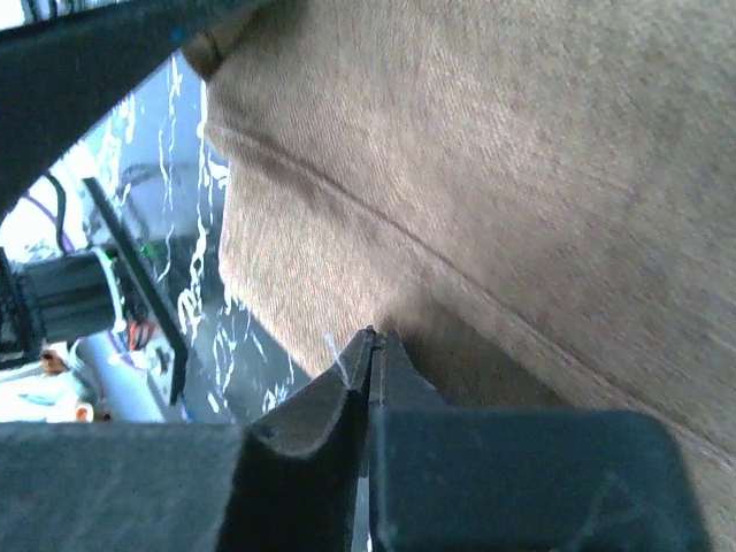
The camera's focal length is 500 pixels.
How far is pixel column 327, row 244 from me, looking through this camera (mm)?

157mm

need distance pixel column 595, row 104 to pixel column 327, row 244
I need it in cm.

9.1cm

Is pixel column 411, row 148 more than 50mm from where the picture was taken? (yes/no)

Yes

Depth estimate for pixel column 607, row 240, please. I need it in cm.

8.9cm

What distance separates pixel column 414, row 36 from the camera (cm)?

11.3cm

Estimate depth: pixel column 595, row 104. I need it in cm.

8.5cm

